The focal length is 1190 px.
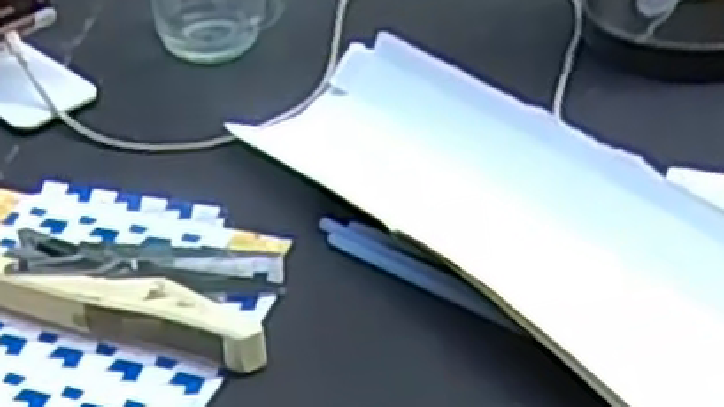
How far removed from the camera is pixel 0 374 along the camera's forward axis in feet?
1.91

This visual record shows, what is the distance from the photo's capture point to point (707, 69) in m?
0.79

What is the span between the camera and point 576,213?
0.63 metres

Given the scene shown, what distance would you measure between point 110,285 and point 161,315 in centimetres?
3.7

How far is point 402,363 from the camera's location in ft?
1.85

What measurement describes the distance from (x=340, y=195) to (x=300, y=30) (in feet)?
0.76

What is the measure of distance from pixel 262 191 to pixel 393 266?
0.10 m

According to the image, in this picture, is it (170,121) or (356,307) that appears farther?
(170,121)

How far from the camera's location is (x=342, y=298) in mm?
614

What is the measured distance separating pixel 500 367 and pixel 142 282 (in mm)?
182

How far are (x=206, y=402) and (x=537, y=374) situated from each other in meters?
0.15

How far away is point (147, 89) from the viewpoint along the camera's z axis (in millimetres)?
813

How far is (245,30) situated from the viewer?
2.769 ft

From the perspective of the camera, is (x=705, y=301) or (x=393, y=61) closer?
(x=705, y=301)

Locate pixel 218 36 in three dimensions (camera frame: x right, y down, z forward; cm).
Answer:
(-10.2, -11.8, 84.5)

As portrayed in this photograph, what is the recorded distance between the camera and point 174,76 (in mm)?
824

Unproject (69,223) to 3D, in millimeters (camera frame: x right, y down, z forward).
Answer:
(-171, 11, 685)

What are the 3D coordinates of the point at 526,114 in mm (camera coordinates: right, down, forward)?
(89, -48, 669)

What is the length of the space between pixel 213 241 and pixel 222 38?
227 mm

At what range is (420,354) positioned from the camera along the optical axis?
1.861ft
